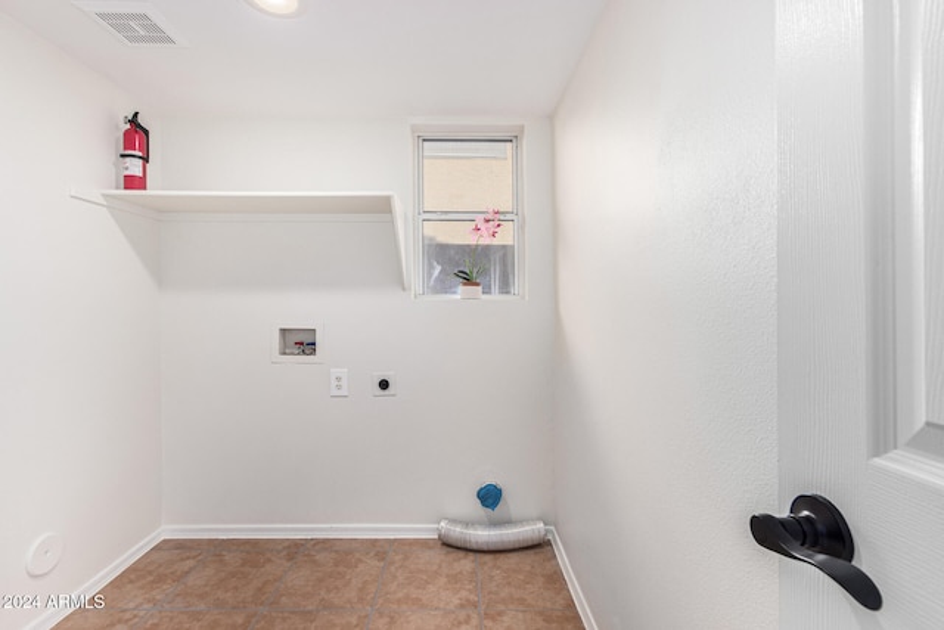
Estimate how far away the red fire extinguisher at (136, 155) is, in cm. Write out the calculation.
Edge pixels: (134, 111), (134, 190)
True span ~ 34.3 cm
Apparent span = 190 - 111 = 79 px
Focal length ~ 480 px
Distance = focal length * true span / apparent span = 480 * 34.3 / 79 = 208.4 cm
